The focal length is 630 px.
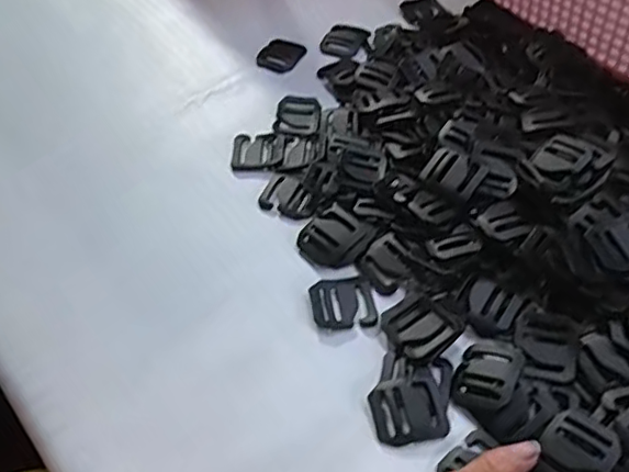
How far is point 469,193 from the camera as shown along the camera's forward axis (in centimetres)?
35.8

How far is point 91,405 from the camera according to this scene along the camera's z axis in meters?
0.316

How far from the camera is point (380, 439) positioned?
0.297 meters

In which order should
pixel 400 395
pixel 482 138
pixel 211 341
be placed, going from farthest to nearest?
1. pixel 482 138
2. pixel 211 341
3. pixel 400 395

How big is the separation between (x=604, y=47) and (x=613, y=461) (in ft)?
0.982

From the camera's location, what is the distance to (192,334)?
340 millimetres

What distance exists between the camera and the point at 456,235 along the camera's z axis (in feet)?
1.142

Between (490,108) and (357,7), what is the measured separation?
17.7 centimetres

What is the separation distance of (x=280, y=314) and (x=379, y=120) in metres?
0.151

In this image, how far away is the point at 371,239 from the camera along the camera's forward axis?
362 millimetres

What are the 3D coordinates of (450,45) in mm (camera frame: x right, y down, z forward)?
(99, -138, 458)

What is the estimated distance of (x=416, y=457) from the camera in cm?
29.2

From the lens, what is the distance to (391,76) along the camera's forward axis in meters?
0.441

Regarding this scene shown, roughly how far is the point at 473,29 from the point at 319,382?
0.300 metres

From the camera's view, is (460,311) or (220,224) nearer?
(460,311)

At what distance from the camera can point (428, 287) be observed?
0.342 m

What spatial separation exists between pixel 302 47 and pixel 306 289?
220 millimetres

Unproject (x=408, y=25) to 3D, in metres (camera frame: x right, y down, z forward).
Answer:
(0.073, -0.163, 0.490)

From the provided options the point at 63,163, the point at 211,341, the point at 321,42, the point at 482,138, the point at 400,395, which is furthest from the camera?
the point at 321,42

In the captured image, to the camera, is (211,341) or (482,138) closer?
(211,341)

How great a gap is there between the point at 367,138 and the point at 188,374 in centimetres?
18.7

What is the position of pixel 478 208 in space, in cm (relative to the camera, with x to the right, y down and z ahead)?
(9.2, -1.6, 35.6)

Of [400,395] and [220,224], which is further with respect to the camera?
[220,224]
